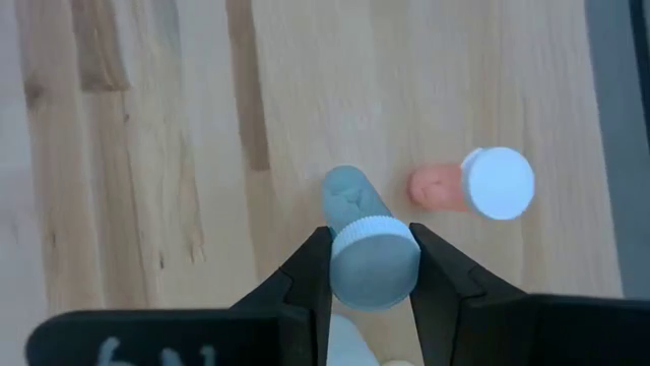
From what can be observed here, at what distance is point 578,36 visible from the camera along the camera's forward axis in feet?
0.64

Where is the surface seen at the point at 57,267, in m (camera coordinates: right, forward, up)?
(-0.234, 0.281, -0.071)

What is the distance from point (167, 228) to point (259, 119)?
0.426 ft

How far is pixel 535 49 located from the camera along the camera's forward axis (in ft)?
0.63

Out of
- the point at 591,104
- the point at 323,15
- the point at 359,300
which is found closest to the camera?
the point at 359,300

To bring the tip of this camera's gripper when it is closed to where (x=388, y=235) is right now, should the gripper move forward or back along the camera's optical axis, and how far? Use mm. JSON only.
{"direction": "back", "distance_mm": 26}

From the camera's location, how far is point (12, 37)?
282 millimetres

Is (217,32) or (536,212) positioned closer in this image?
(536,212)

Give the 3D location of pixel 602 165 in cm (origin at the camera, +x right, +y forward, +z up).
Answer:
(16.4, 19.5, 1.2)

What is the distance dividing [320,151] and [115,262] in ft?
0.77

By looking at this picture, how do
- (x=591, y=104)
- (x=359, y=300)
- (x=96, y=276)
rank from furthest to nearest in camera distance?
(x=96, y=276) → (x=591, y=104) → (x=359, y=300)

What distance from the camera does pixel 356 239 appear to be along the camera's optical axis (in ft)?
0.27

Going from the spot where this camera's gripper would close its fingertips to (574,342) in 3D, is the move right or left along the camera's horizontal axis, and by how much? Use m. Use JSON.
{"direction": "right", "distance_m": 0.017}

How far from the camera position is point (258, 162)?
0.31m

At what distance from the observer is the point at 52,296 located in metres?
0.28

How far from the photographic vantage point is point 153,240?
0.29 metres

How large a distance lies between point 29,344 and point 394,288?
0.07 meters

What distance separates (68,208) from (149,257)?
8.0 centimetres

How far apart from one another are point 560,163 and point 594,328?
191 mm

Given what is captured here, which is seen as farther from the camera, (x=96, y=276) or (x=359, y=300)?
(x=96, y=276)

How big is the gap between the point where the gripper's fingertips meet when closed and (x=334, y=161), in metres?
0.07

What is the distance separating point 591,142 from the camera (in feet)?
0.64

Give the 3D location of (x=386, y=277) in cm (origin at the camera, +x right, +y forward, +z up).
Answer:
(1.5, 8.6, -2.4)

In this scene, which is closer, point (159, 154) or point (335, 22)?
point (335, 22)

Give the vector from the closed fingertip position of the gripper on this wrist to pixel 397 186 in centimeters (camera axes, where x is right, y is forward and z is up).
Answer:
(2.6, 6.7, 1.8)

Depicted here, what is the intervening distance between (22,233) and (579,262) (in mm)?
416

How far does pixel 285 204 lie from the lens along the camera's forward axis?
6.57 inches
